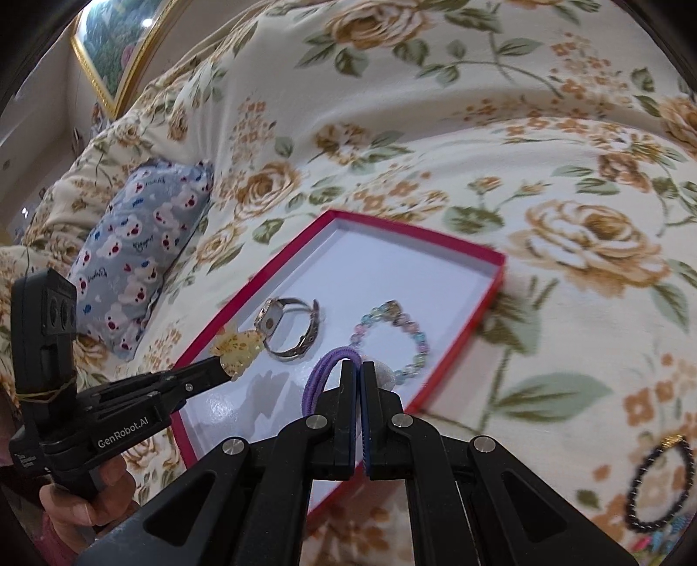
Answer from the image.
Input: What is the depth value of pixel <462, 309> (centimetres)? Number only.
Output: 19.0
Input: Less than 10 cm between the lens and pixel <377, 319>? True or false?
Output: False.
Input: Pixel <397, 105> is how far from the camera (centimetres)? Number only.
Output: 33.8
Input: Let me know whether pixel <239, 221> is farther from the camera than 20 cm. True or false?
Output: True.
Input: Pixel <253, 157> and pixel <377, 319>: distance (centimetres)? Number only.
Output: 46.8
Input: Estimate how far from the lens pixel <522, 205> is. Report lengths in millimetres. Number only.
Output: 213
